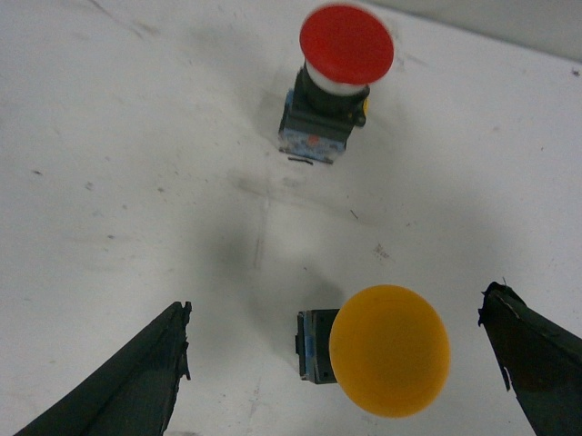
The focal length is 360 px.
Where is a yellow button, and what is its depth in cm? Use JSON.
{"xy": [390, 349], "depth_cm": 10.7}
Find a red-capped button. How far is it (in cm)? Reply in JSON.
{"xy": [346, 44], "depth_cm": 14.3}
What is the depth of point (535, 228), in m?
0.22
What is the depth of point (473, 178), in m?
0.22
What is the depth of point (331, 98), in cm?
15.9
